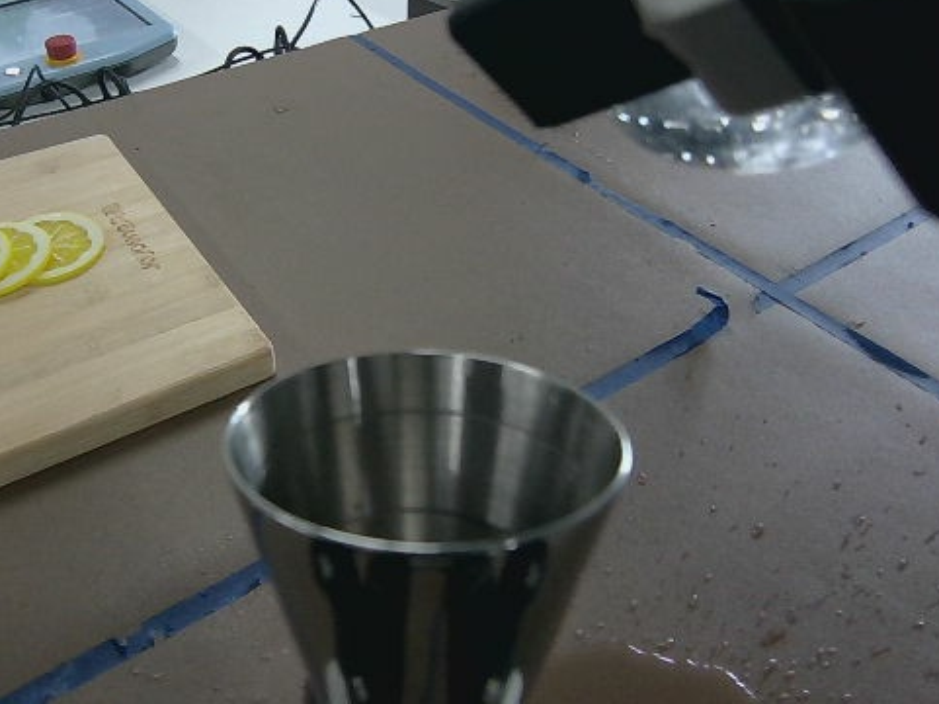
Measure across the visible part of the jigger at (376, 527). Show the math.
True size: about 4.3 cm
Edges: (250, 527), (604, 527)
Size in the image = 604 - 250 = 354 px
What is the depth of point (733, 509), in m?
0.347
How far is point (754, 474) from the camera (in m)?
0.361
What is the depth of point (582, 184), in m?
0.543
